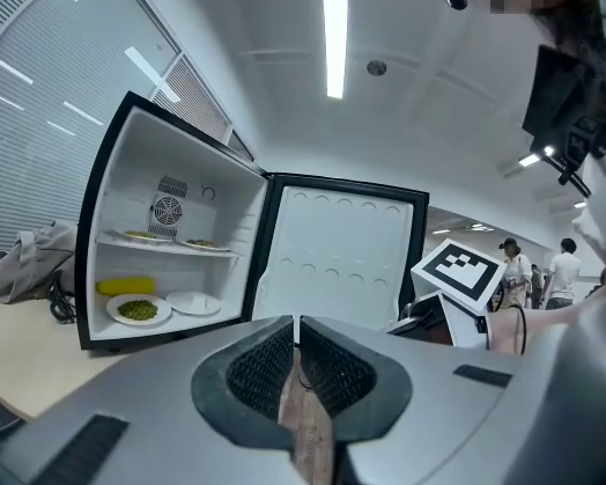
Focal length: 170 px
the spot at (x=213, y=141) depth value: 0.32 m
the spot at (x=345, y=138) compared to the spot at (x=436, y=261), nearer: the spot at (x=436, y=261)
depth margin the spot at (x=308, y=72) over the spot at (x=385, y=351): 1.83 m
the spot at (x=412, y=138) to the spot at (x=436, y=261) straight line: 3.54 m
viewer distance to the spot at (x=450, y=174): 2.45 m
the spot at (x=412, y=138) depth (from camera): 2.52 m
